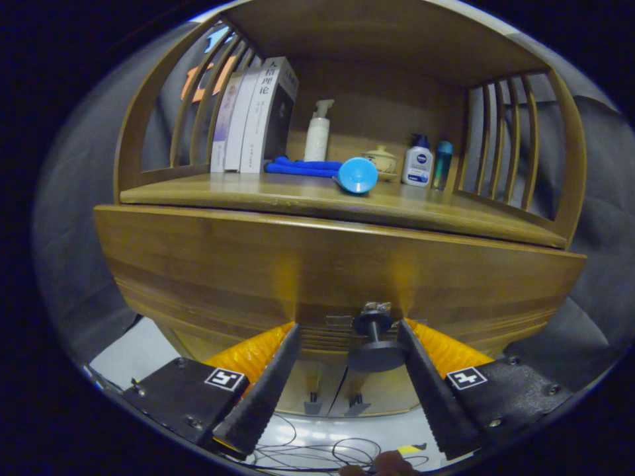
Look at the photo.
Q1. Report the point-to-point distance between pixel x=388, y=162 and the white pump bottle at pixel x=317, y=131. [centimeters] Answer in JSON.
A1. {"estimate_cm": 16}

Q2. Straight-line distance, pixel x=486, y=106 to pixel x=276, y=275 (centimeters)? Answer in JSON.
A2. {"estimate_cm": 55}

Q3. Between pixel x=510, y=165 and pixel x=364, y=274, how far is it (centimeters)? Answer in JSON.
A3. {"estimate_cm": 37}

